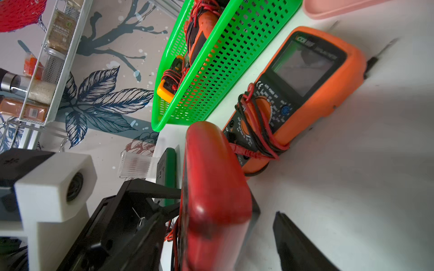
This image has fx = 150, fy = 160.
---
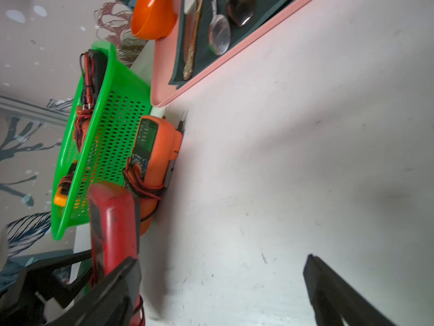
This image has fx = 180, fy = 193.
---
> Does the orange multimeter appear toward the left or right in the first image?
right
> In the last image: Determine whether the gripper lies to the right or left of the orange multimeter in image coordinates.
right
